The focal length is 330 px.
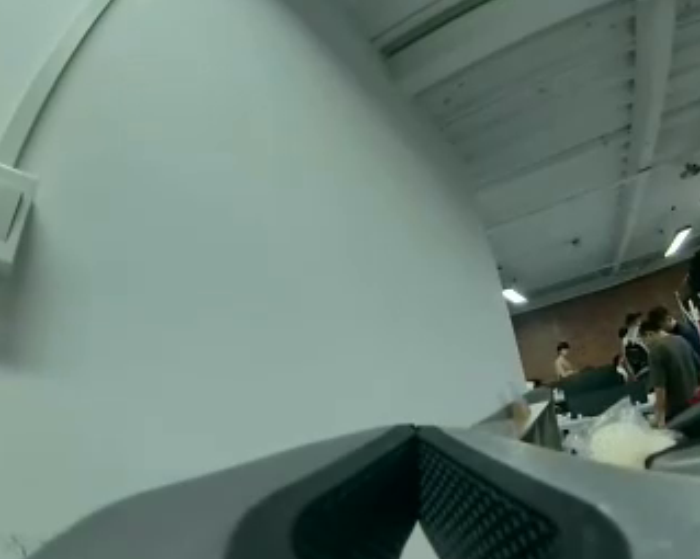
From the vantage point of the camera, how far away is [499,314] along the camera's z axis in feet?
4.96

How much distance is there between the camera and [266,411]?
1.358ft

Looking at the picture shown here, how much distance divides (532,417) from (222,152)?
3.993ft

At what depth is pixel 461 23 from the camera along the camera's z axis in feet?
3.65

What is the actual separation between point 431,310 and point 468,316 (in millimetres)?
318

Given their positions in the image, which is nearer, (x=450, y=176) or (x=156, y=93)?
(x=156, y=93)

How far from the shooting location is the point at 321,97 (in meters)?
0.75

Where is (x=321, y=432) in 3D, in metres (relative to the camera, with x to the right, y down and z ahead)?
(-0.046, 0.225, 0.470)

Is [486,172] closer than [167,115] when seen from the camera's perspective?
No

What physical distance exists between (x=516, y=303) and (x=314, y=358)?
172.96 inches

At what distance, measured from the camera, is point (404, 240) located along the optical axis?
2.939 feet

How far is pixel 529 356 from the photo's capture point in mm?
4271

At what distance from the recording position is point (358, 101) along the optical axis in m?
0.92

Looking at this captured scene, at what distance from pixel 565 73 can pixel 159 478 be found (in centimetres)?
209.3

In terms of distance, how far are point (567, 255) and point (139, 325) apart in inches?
169.18

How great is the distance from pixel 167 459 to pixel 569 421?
359.8 centimetres

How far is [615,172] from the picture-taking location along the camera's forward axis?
2.04 m

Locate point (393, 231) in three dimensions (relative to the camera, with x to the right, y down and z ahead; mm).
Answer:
(114, -127, 858)

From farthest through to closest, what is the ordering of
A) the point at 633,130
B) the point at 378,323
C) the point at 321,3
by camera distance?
the point at 633,130, the point at 321,3, the point at 378,323

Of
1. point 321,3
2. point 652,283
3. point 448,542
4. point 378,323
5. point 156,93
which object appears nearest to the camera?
point 448,542

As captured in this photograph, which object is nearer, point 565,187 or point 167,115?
point 167,115

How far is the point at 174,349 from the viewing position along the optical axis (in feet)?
1.14

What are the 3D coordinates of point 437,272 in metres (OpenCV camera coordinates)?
(0.275, -0.020, 1.017)
